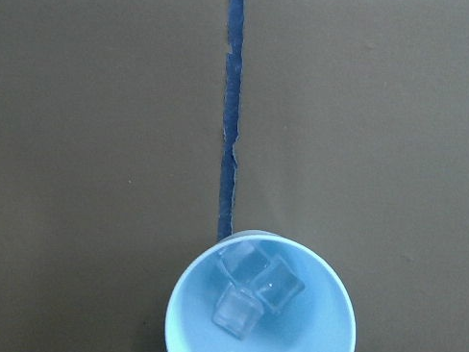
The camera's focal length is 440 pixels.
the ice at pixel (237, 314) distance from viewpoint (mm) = 253
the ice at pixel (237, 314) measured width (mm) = 24
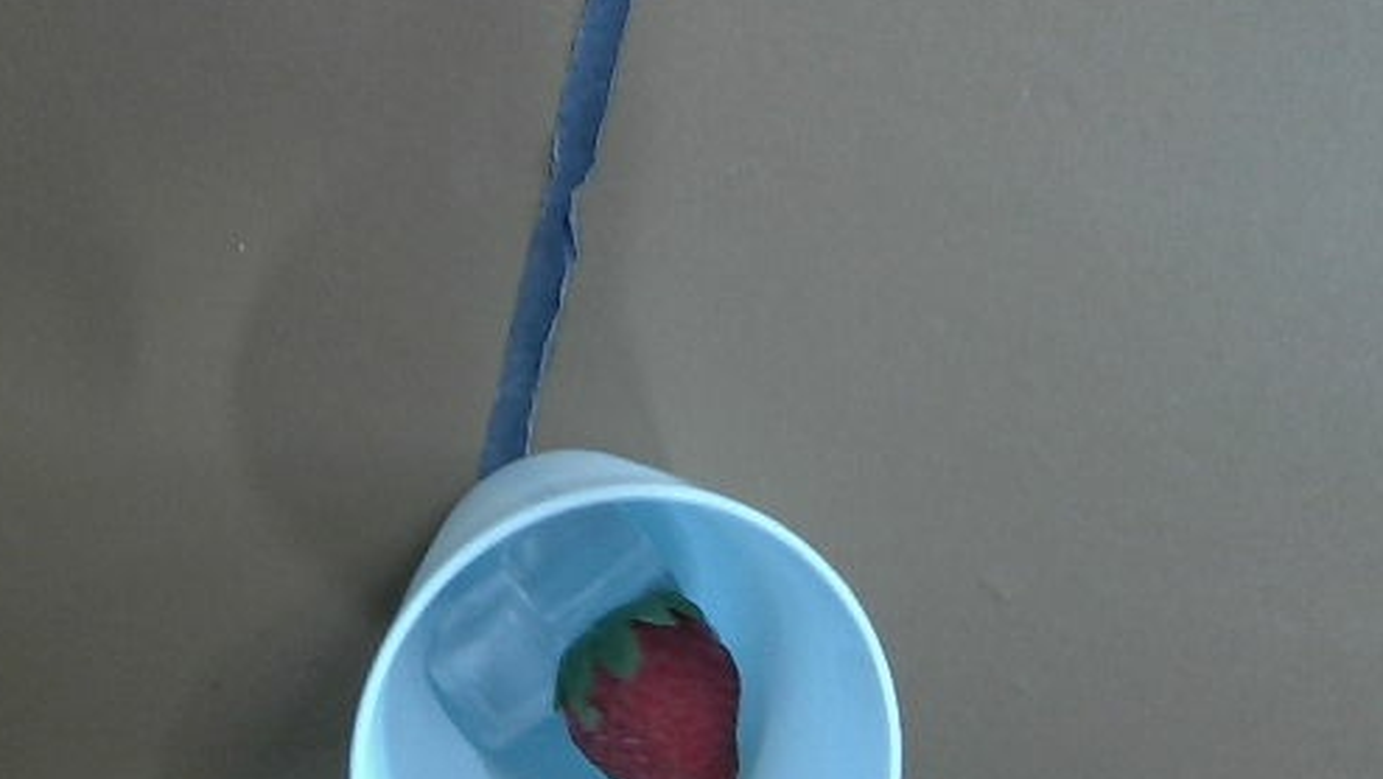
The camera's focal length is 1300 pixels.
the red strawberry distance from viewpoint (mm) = 238
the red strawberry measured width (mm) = 38
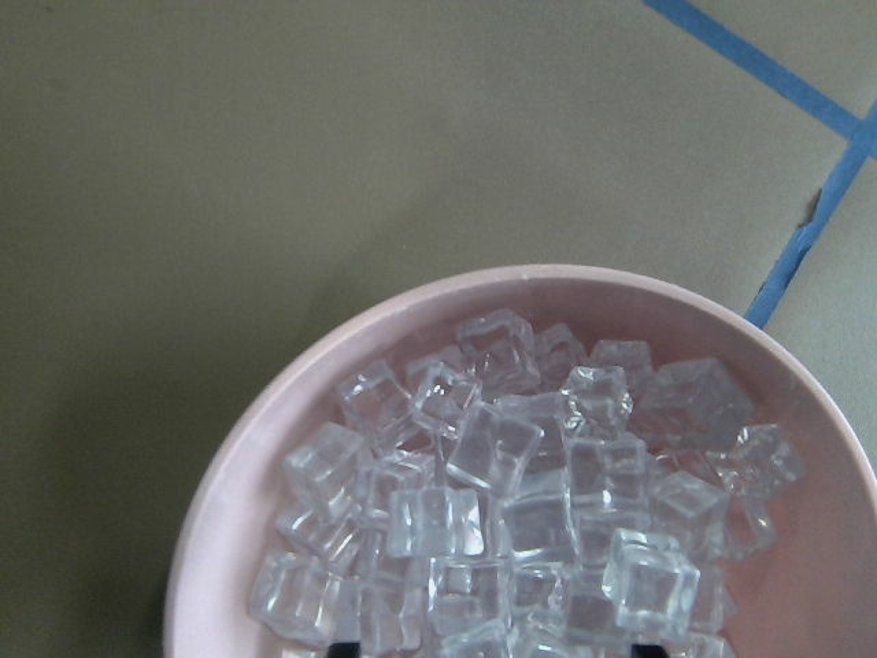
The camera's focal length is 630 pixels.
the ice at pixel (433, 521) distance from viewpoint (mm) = 198
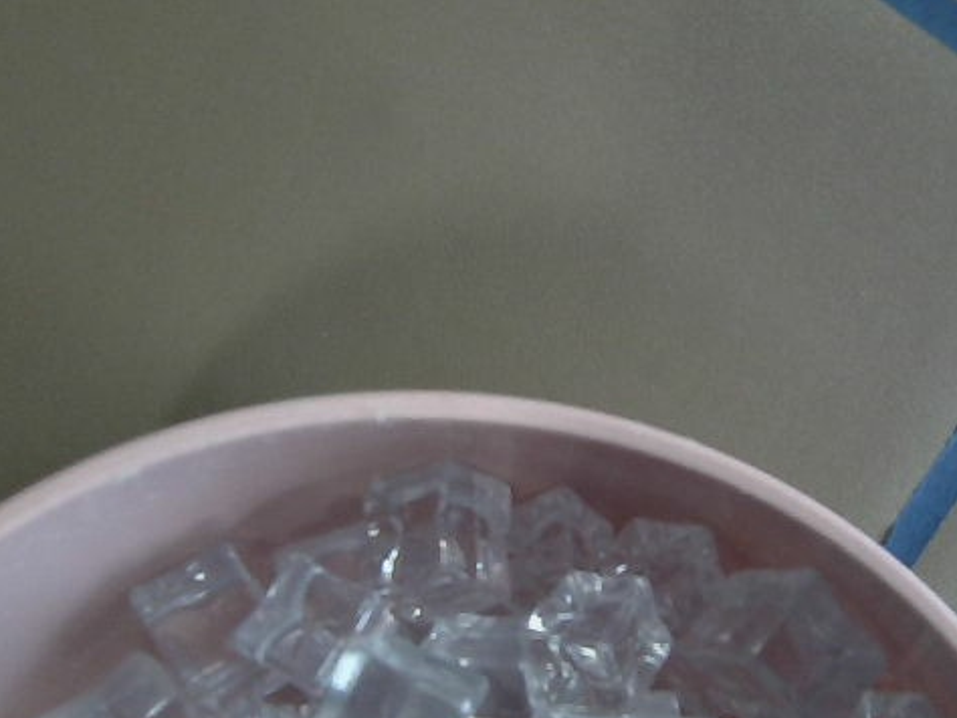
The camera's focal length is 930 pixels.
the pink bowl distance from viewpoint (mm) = 136
